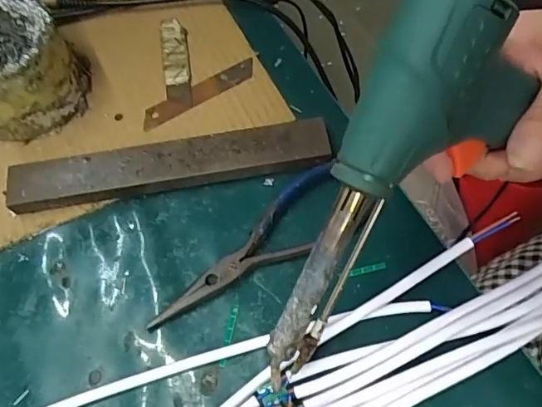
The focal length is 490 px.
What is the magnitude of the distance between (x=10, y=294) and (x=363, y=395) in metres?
0.219

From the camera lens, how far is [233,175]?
327mm

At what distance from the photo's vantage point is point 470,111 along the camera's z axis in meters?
0.200

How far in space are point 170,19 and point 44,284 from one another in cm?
22.7

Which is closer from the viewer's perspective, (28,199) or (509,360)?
(509,360)

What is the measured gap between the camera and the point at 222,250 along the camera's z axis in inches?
12.15

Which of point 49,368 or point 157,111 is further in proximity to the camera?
point 157,111

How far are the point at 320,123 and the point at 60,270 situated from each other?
0.627 ft

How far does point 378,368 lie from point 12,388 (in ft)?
0.669

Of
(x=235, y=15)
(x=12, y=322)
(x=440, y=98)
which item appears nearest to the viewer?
(x=440, y=98)

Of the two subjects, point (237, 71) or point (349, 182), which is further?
point (237, 71)

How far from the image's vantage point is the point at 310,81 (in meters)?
0.367

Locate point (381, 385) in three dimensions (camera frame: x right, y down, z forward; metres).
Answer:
(0.057, 0.094, 0.255)

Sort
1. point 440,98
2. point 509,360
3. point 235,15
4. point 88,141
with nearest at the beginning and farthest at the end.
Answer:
point 440,98 → point 509,360 → point 88,141 → point 235,15

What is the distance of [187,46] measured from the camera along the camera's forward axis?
0.383 meters

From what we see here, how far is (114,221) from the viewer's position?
0.324m

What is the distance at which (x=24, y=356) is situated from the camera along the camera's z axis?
0.940 feet

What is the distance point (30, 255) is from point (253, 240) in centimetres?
14.5

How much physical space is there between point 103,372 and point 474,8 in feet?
0.838

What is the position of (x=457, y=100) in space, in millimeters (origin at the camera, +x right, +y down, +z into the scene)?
(71, -39, 188)

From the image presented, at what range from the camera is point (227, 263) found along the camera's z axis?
0.969 ft

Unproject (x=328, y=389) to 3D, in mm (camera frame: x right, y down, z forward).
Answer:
(29, 95, 253)

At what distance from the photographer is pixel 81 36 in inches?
15.56
